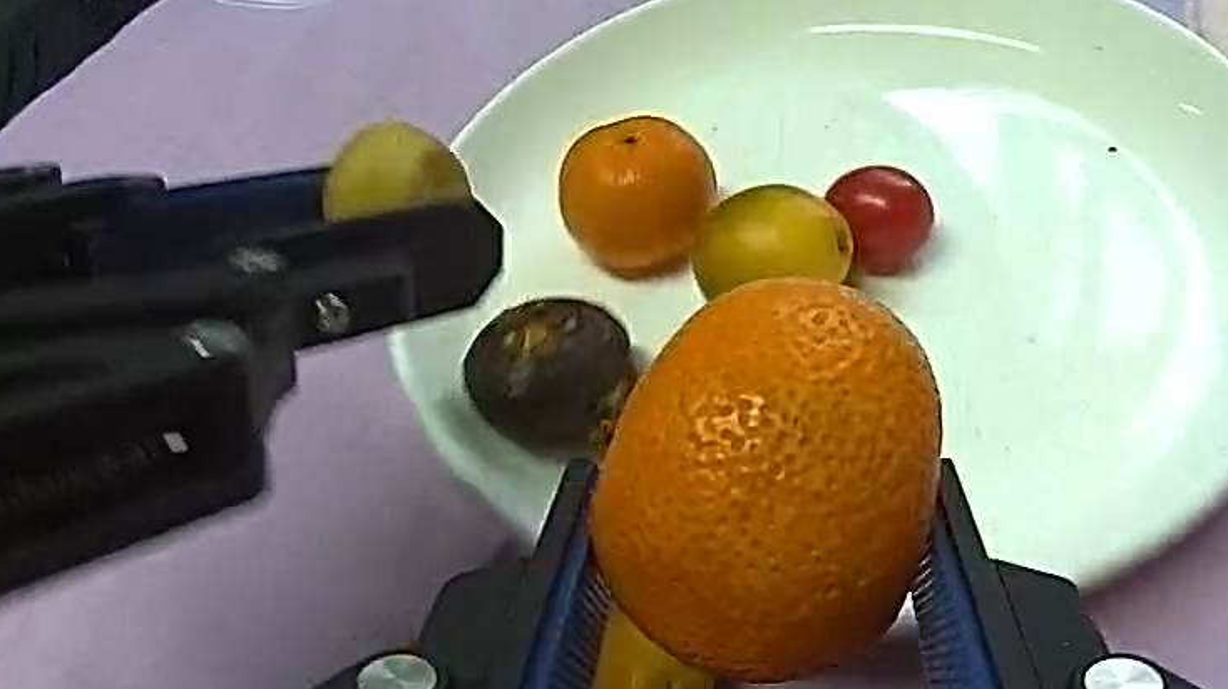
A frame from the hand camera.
**So in this shot, is the dark brown fruit near column 546, row 370 right or left of the large orange near column 768, row 479?**
left

**Is the large orange near column 768, row 479 narrow enough for a 60 mm grip?**
yes

**Hey, can you tell me whether the dark brown fruit near column 546, row 370 is closer to the camera or farther from it than the large orange near column 768, row 479?**
farther

